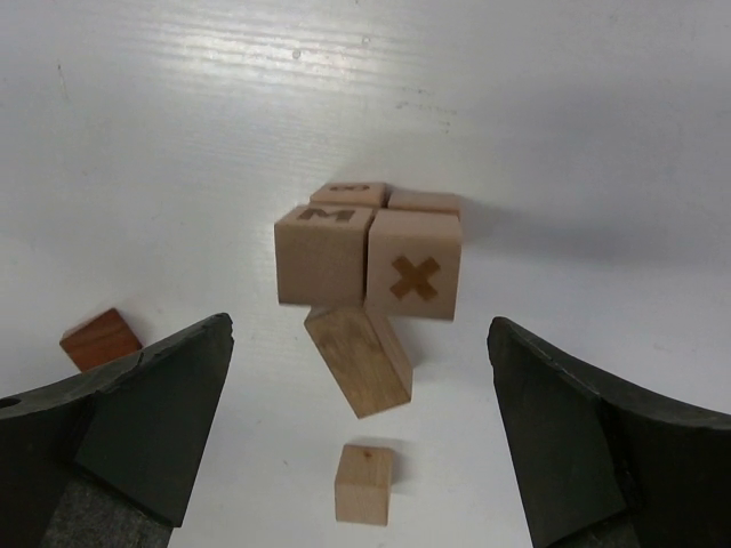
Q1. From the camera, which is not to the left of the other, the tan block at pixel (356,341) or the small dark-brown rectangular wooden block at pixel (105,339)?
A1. The tan block

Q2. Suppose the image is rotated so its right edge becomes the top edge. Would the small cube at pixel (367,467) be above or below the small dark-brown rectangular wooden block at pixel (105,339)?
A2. Above

